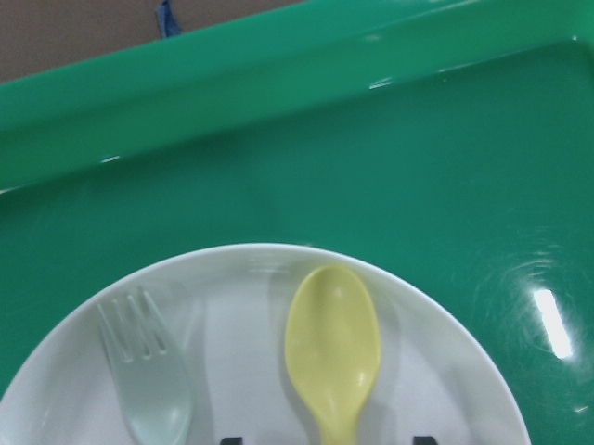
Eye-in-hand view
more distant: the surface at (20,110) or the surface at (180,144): the surface at (180,144)
